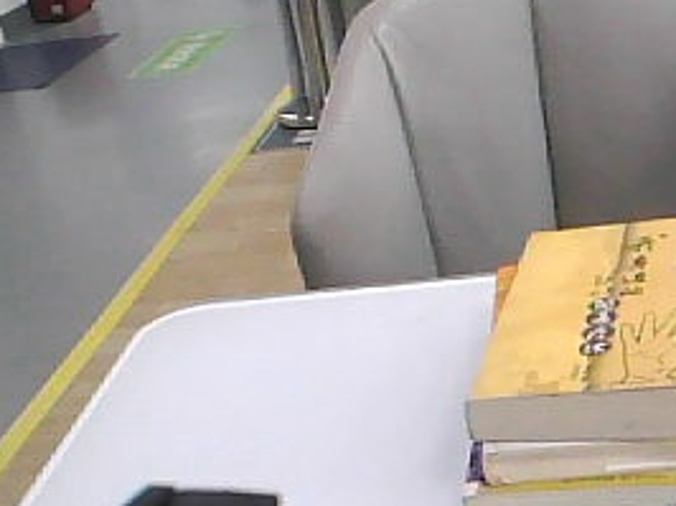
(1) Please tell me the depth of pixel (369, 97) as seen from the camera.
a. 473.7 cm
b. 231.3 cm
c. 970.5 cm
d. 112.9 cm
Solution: d. 112.9 cm
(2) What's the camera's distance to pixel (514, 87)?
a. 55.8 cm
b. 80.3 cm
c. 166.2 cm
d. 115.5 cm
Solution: d. 115.5 cm
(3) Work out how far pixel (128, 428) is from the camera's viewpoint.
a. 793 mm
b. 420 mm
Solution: a. 793 mm
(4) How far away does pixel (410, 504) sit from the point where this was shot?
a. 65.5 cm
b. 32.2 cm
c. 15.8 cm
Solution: a. 65.5 cm
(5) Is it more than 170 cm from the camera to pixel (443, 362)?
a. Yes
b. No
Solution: b. No
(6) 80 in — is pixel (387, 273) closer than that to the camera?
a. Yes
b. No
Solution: a. Yes
